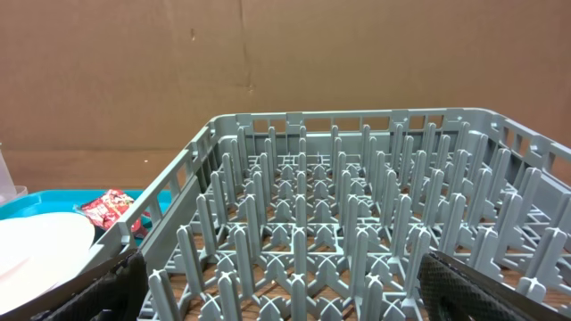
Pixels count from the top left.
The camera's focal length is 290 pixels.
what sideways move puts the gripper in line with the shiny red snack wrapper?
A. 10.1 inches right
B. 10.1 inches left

B

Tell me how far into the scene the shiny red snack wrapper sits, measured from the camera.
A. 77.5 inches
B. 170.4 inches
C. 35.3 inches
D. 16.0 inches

D

